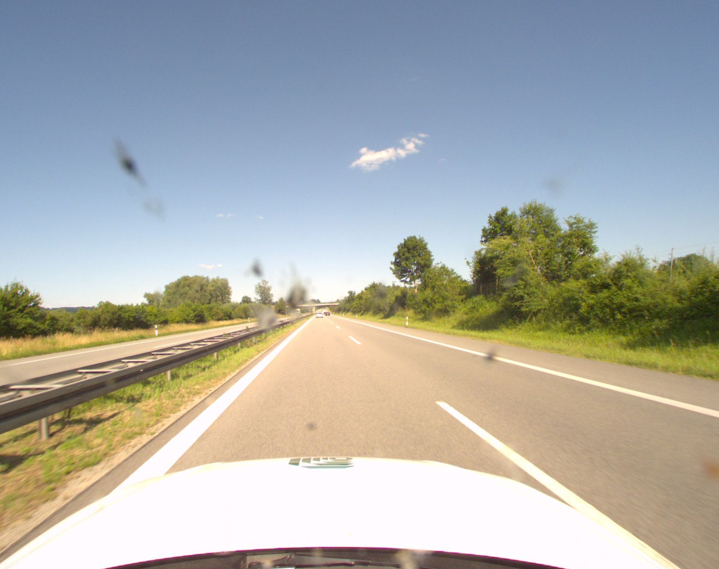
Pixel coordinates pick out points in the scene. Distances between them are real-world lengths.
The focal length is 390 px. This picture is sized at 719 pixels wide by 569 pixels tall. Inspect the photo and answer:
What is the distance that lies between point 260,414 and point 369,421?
1.66m

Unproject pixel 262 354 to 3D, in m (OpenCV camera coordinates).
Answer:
(-3.62, 2.53, 13.87)

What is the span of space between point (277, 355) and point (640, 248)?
774 inches

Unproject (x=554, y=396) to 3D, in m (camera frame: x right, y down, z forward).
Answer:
(3.33, 1.93, 7.12)

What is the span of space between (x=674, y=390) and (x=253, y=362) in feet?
31.6

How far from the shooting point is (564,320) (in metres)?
20.9

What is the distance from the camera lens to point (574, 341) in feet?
59.4

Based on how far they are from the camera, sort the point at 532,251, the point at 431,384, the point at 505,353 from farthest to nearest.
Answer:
the point at 532,251 > the point at 505,353 > the point at 431,384

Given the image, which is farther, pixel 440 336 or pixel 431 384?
pixel 440 336

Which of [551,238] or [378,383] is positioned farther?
[551,238]

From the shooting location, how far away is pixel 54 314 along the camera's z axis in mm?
34891

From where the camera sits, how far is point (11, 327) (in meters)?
28.4

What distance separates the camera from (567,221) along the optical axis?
2862 centimetres

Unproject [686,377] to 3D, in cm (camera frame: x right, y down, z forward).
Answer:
(699, 201, 925)

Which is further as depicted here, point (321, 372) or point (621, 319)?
point (621, 319)

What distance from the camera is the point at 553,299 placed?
23804 millimetres

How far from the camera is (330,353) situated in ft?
46.8

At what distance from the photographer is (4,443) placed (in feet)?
13.7

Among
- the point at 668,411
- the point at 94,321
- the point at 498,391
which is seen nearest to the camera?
the point at 668,411

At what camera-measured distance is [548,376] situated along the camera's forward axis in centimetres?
921

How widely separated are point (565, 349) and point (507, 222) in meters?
21.4

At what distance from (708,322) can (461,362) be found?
8.34 m

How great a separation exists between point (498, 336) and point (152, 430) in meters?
19.4
